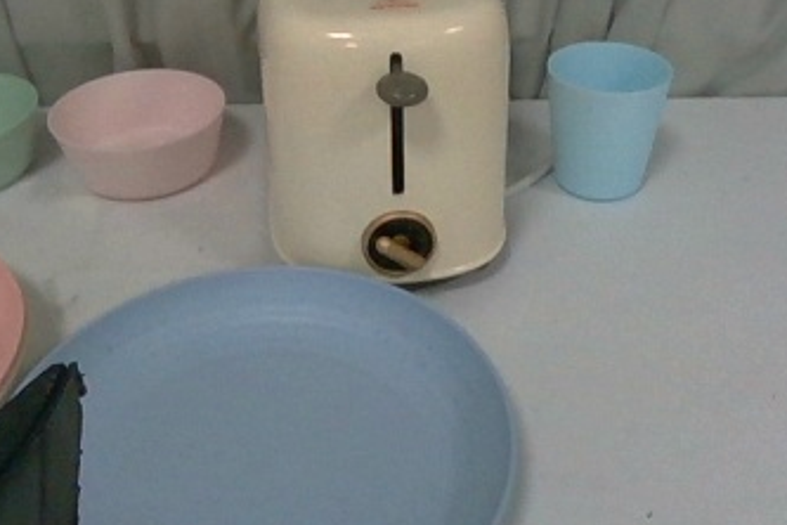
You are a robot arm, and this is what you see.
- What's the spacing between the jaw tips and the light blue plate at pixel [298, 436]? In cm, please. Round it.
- 35 cm.
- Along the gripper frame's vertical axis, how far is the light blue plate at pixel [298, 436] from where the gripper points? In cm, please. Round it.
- 26 cm down.
